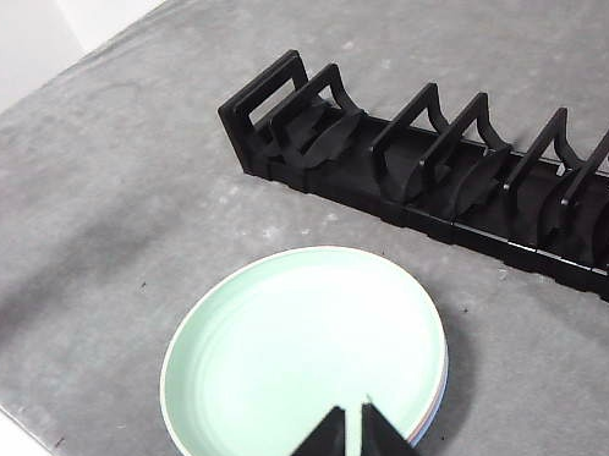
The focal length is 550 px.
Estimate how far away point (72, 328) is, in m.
0.503
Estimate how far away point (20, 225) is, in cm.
62.5
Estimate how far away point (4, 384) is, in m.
0.477
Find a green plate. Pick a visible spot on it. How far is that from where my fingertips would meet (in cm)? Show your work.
Where the fingertips would meet: pixel (355, 423), depth ~ 12.3 cm
Green plate: pixel (305, 366), depth ~ 41.8 cm
Ahead = object depth - fingertip depth = 41.8 - 12.3 = 29.5 cm
Right of the fingertips ~ -3.6 cm
Down from the fingertips ~ 2.7 cm
Distance = sqrt(ahead**2 + right**2 + down**2) = sqrt(29.5**2 + (-3.6)**2 + 2.7**2) = 29.8 cm
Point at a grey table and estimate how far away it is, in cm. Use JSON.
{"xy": [586, 391], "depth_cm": 36.8}
